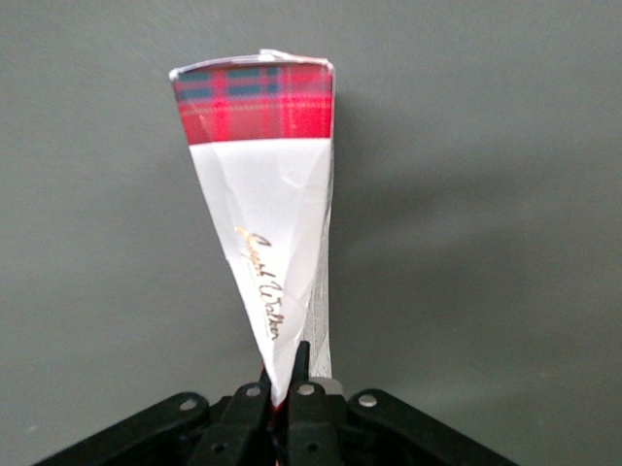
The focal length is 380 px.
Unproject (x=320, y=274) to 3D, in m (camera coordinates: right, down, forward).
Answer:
(0.004, 0.020, 0.210)

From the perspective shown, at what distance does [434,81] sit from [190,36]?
0.136 m

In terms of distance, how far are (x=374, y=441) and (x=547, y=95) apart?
0.696 ft

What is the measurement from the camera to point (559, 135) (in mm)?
221

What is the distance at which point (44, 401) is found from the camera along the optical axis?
0.278 metres

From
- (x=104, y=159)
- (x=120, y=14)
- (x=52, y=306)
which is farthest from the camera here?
(x=52, y=306)

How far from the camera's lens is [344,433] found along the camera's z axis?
0.107 metres

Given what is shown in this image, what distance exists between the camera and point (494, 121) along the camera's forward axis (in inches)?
8.59

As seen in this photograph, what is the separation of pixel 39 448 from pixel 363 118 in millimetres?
343

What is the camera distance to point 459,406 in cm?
28.3

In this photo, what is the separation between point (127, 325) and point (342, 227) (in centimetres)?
16.2

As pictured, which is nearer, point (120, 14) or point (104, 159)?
point (120, 14)

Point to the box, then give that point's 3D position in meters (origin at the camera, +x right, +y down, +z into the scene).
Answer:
(265, 208), at (-0.015, -0.010, 0.121)

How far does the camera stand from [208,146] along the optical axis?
0.391 feet

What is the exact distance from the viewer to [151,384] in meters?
0.274

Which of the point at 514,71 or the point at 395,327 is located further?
the point at 395,327

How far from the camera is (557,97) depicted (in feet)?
0.704

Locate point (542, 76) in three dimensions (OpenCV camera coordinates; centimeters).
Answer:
(12.9, -9.1, 21.1)
